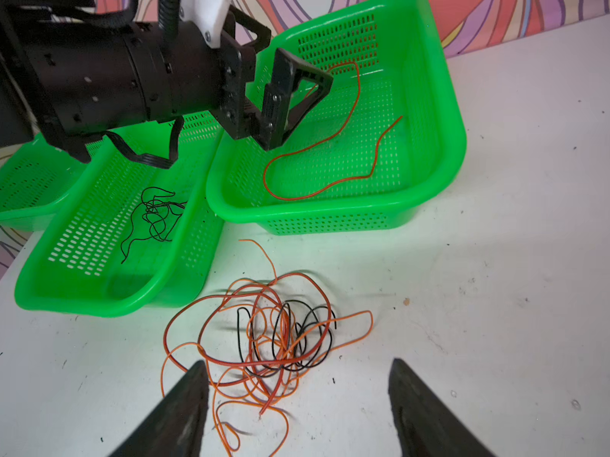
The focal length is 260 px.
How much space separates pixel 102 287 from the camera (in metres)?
0.392

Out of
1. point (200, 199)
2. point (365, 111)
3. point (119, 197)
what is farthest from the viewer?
point (119, 197)

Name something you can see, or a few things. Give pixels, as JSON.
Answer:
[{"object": "black cable", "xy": [156, 213]}]

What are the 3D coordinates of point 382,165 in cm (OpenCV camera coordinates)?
(10.3, -8.0, 35.1)

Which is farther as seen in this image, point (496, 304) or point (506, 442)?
point (496, 304)

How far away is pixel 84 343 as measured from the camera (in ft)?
1.177

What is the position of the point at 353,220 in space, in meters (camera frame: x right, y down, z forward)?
(0.051, -0.008, 0.277)

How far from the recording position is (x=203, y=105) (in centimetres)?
19.4

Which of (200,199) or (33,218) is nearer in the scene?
(200,199)

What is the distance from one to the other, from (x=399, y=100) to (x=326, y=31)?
168 mm

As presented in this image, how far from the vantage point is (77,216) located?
38.3 centimetres

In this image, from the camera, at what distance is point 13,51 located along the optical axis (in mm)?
123

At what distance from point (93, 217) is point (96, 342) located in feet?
0.600

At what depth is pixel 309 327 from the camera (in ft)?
0.908

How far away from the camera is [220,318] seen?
1.029ft

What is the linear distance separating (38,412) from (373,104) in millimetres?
630

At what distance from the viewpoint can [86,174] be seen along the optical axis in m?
0.408

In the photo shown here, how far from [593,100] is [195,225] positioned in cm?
48.7
